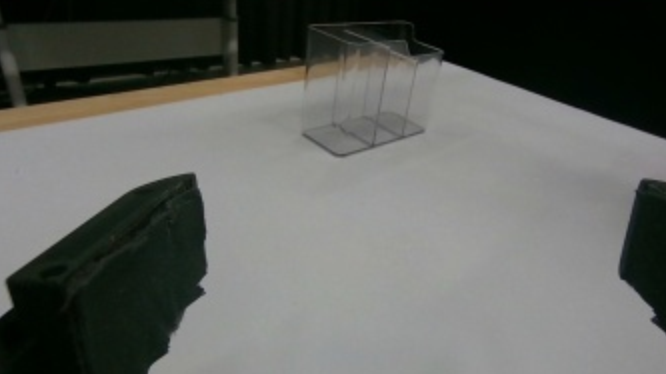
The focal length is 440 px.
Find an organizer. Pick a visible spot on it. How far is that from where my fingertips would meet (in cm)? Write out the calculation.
Where the fingertips would meet: pixel (409, 207), depth ≈ 11.4 cm
Organizer: pixel (373, 69), depth ≈ 36.6 cm
Forward = object depth − fingertip depth = 36.6 − 11.4 = 25.2 cm
Right of the fingertips ≈ -0.9 cm
Down from the fingertips ≈ -10.0 cm
Distance = √(forward² + right² + down²) = √(25.2² + (-0.9)² + (-10.0)²) = 27.1 cm
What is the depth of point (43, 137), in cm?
34.5
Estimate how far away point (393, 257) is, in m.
0.282
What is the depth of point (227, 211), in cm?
29.8
